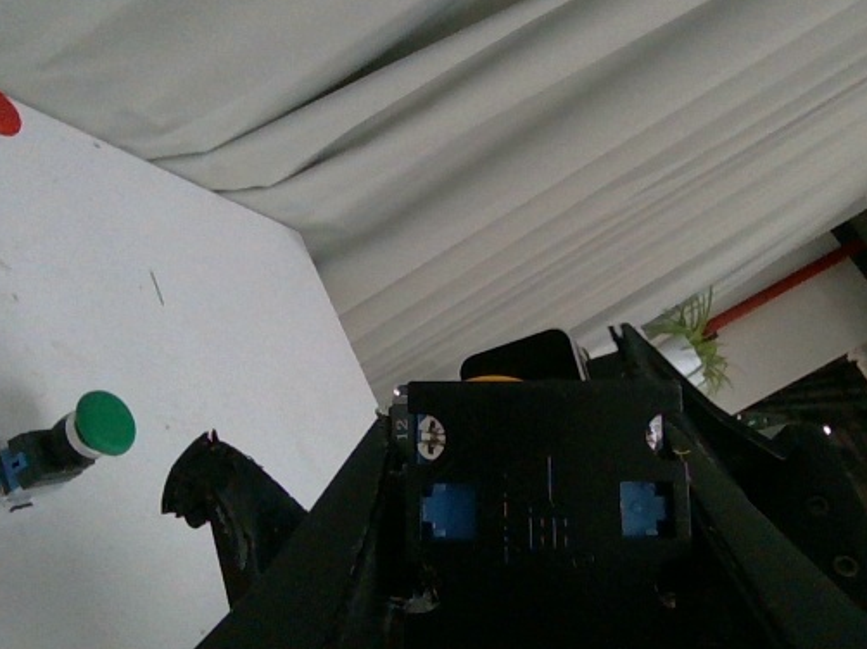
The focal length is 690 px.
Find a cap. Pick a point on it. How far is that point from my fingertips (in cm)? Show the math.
Where the fingertips would meet: at (515, 419), depth: about 10.2 cm
Cap: at (102, 418), depth: about 36.2 cm
Ahead = object depth - fingertip depth = 36.2 - 10.2 = 26.0 cm
Right of the fingertips: about -19.5 cm
Down from the fingertips: about 5.5 cm
Distance = sqrt(ahead^2 + right^2 + down^2) = sqrt(26.0^2 + (-19.5)^2 + 5.5^2) = 33.0 cm
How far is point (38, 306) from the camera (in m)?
0.468
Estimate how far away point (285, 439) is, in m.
0.682
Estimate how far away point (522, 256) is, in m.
1.238
